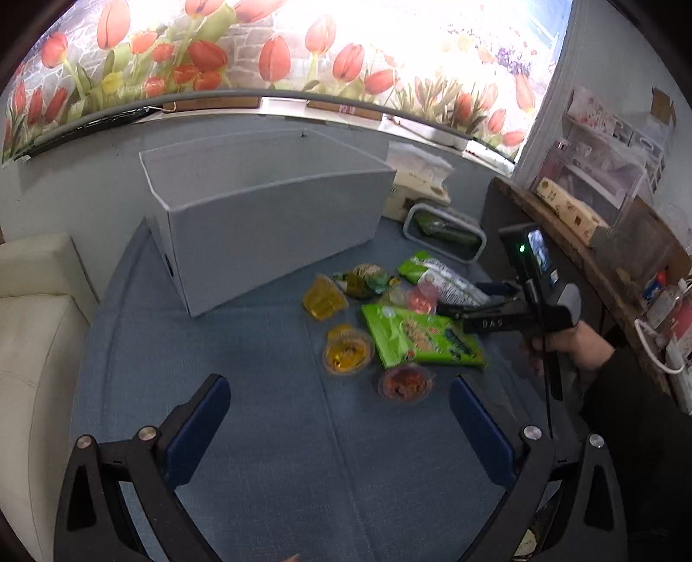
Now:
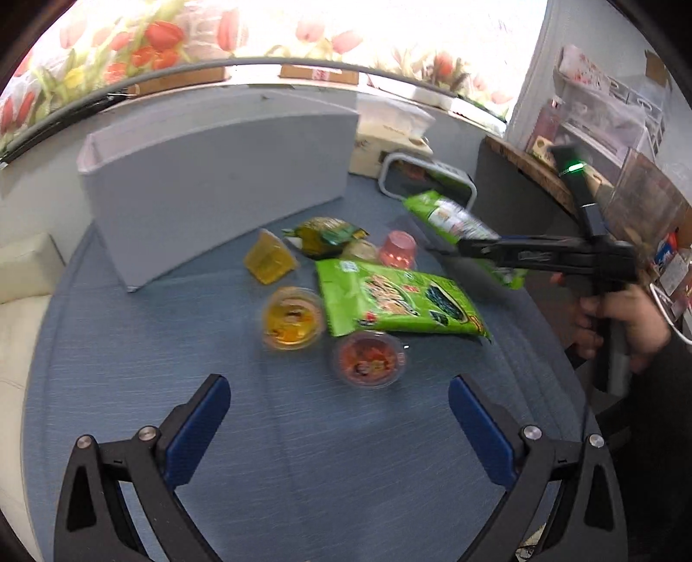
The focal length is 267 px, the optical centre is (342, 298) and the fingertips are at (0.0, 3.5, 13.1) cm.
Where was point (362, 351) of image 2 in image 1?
[402, 378]
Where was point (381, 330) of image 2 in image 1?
[415, 362]
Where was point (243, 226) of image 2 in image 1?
[293, 265]
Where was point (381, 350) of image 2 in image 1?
[415, 377]
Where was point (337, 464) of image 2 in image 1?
[382, 461]
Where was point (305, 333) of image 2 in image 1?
[357, 362]
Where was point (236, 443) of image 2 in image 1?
[303, 447]
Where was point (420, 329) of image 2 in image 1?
[442, 361]
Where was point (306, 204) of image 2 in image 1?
[344, 246]
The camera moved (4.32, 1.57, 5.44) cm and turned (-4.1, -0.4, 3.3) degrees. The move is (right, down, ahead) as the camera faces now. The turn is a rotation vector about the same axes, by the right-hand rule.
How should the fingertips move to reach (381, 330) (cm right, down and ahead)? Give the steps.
Match in image 1: (415, 362)
Lens distortion: too large to triangulate
Depth by eye ≈ 17.0 cm
Right of the camera = (x - centre x) * depth / focal length = (381 - 342) * 17.0 / 267 = 2.5 cm
Down from the camera = (y - centre y) * depth / focal length = (330 - 298) * 17.0 / 267 = 2.0 cm
From the fingertips = (right, down, depth) - fingertips = (2.5, 2.0, 17.0) - (0.0, 3.5, 13.1) = (2.5, -1.5, 3.9) cm
Between the fingers? no
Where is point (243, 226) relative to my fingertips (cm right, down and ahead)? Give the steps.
Match in image 1: (293, 265)
Lens distortion: too large to triangulate
Depth by eye ≈ 25.0 cm
Right of the camera ≈ -10.1 cm
Down from the camera ≈ -7.3 cm
From the fingertips = (right, down, depth) - fingertips = (-10.1, -7.3, 25.0) - (0.0, 3.5, 13.1) = (-10.1, -10.8, 11.9) cm
Between the fingers? no
